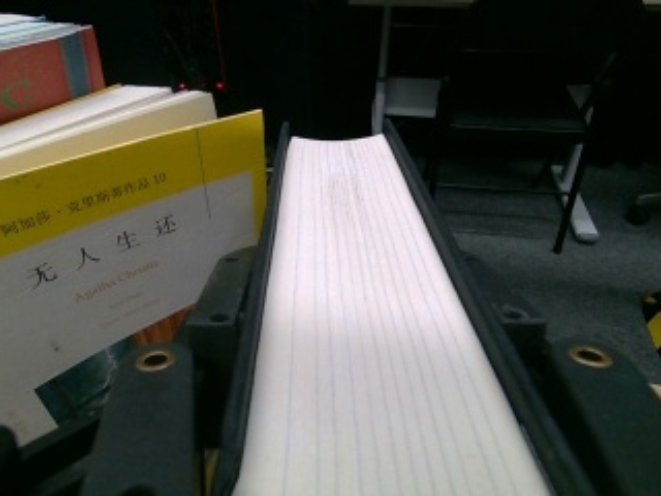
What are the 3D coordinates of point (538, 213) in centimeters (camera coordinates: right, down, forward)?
(76.2, -12.5, 168.8)

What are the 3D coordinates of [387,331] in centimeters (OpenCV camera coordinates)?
(1.0, 1.5, 8.1)

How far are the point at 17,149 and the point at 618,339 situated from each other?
55.99 inches

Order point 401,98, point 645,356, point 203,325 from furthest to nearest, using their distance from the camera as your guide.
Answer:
point 401,98 > point 645,356 > point 203,325

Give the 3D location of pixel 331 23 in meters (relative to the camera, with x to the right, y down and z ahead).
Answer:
(0.002, -0.734, 1.466)

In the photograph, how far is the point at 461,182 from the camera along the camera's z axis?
183.4 cm

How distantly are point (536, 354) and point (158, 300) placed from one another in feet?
0.403

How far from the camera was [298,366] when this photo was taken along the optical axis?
0.245ft

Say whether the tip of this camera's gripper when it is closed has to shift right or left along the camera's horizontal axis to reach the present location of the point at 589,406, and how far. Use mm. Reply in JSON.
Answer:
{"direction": "right", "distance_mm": 31}

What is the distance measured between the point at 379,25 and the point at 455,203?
710 mm

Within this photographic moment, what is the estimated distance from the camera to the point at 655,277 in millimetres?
1413

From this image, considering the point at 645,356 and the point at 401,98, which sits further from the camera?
the point at 401,98

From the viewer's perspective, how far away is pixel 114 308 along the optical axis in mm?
144

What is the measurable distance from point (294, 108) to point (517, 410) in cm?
165.0

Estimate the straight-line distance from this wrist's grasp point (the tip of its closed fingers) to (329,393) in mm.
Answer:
45

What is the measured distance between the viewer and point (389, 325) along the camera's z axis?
0.082 m

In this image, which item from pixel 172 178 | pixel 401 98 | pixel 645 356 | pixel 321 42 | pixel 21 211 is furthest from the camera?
pixel 401 98

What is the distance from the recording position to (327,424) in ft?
0.219

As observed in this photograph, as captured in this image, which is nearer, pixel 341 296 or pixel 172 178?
pixel 341 296

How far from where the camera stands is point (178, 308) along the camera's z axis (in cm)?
16.3

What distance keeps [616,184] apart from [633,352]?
91.5 cm

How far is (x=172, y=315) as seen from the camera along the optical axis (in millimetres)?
163

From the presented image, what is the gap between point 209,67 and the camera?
1764 mm

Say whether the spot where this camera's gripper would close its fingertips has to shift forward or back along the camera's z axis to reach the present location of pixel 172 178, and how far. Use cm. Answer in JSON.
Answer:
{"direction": "forward", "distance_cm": 2.2}

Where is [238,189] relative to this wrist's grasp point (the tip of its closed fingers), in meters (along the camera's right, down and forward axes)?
(-0.035, -0.027, 0.041)

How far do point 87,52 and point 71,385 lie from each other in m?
0.112

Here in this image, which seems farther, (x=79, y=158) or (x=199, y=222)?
(x=199, y=222)
